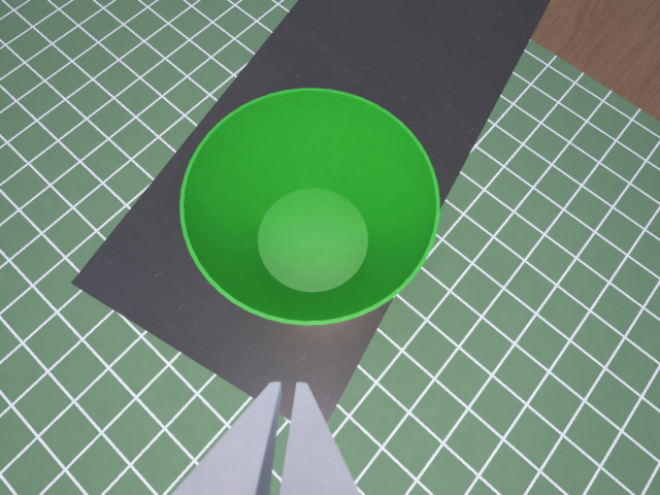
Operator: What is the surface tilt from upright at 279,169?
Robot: 27 deg
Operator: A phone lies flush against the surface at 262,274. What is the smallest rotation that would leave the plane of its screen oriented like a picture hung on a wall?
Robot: 29 deg
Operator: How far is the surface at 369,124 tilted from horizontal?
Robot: 74 deg
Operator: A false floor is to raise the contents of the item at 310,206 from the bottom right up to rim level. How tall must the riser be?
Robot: 10.2 cm
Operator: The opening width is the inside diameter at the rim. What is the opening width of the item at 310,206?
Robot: 19.9 cm
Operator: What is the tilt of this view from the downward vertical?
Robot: 18 deg
